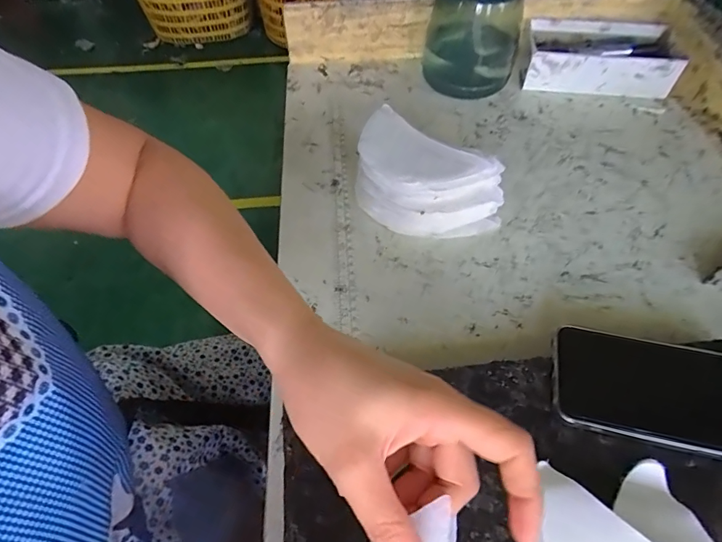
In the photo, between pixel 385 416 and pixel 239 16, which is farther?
pixel 239 16

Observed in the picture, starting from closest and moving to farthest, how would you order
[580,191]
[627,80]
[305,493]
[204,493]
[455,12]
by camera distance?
[305,493]
[204,493]
[580,191]
[627,80]
[455,12]

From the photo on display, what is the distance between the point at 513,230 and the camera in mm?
433

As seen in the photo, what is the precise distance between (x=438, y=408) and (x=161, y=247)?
20.9 centimetres

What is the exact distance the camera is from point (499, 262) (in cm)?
40.8

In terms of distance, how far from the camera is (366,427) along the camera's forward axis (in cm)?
19.9

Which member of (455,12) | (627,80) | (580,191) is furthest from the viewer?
(455,12)

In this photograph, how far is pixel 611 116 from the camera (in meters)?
0.537

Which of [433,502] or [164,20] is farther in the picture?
[164,20]

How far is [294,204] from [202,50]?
2.217 metres

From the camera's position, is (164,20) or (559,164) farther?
(164,20)

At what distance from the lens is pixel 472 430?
0.649 ft

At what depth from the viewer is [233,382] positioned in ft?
1.573

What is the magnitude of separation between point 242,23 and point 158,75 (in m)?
0.505

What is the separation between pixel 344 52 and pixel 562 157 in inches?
13.57

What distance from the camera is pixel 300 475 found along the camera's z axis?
28.2cm

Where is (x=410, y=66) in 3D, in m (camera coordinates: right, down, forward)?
(0.071, -0.294, 0.613)

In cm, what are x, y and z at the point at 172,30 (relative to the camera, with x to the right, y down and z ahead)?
(-94.9, -120.9, 214.4)

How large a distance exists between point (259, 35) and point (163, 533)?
2.387 m

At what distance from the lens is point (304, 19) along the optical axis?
1.918 feet

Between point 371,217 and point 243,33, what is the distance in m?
2.231

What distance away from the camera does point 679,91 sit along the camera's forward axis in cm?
55.4

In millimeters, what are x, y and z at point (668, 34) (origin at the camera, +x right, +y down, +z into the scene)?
(399, -307, 554)
